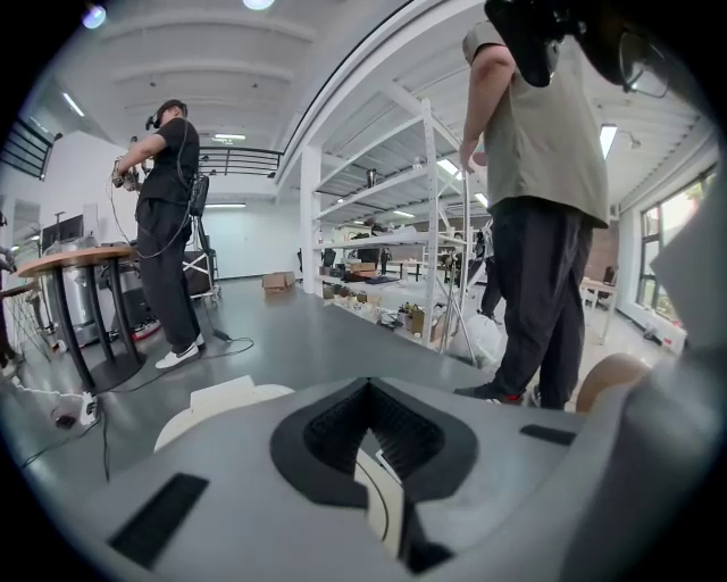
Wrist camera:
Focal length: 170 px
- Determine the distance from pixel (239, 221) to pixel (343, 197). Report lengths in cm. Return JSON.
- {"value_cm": 391.7}
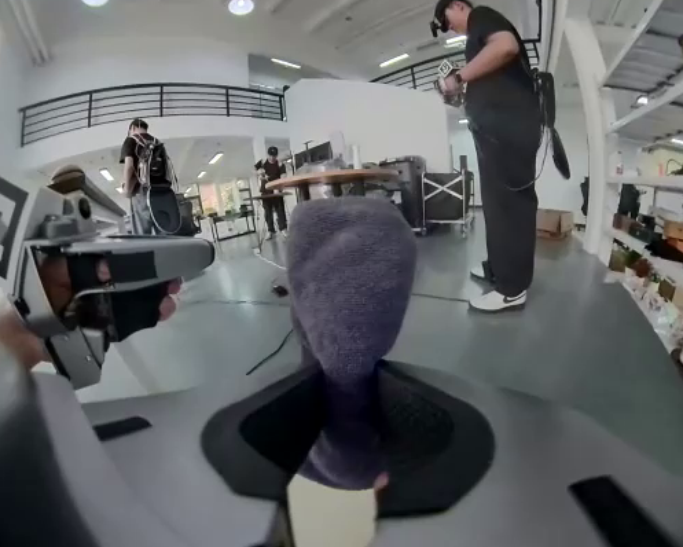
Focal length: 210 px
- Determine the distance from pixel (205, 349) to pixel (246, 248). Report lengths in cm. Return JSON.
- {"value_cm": 250.0}
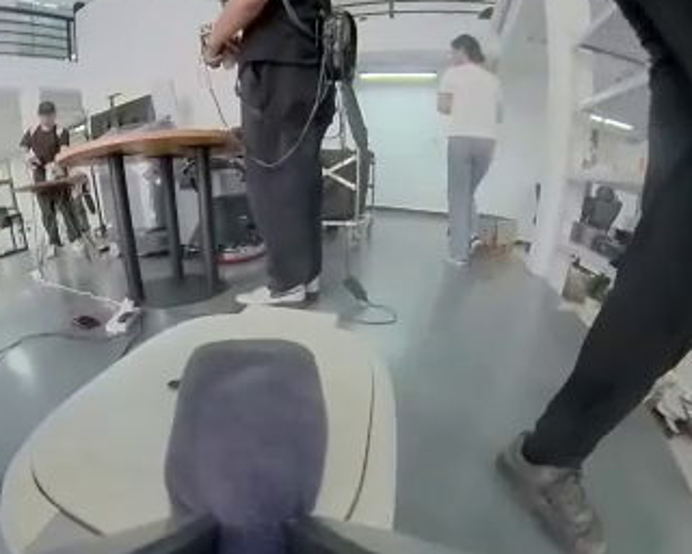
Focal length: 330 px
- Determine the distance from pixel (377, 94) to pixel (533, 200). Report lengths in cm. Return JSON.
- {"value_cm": 295.2}
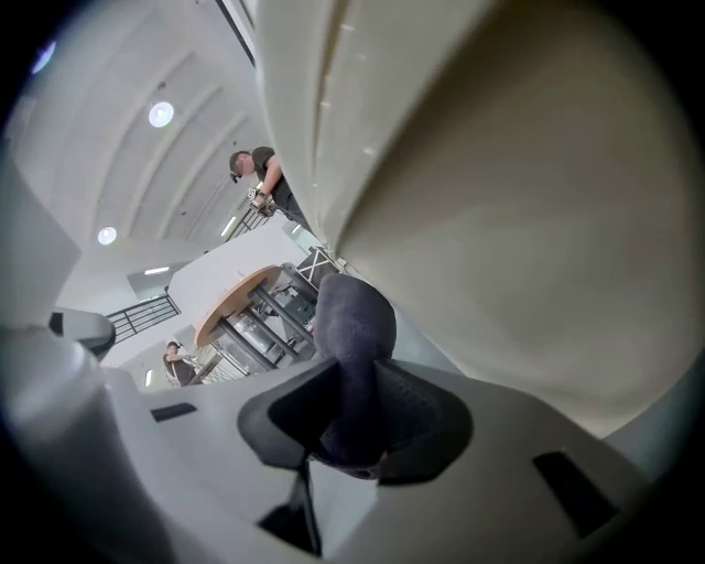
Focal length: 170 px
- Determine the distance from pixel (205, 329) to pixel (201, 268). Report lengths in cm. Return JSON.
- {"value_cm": 380.2}
